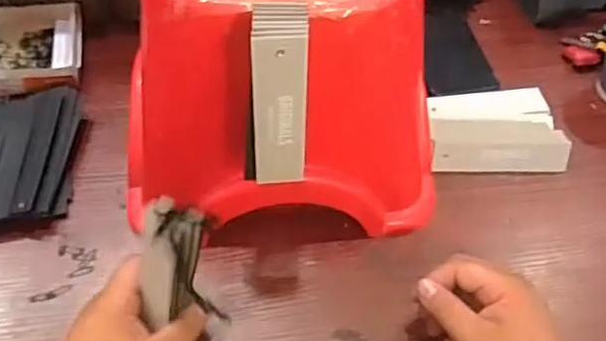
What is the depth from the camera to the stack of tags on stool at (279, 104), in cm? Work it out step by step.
Edge pixels: (279, 3), (279, 183)
Actual span across the view ≈ 11.5 cm
Span in the image = 183 − 3 = 180 px
Focal length ≈ 650 px
Depth = focal length × actual span ÷ span in the image = 650 × 11.5 ÷ 180 = 41.5 cm
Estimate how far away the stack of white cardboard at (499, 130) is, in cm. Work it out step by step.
Edge pixels: (432, 152), (570, 141)
Actual span across the view ≈ 13.3 cm
Span in the image = √((570 − 432)² + (152 − 141)²) = 138 px
Depth = focal length × actual span ÷ span in the image = 650 × 13.3 ÷ 138 = 62.6 cm
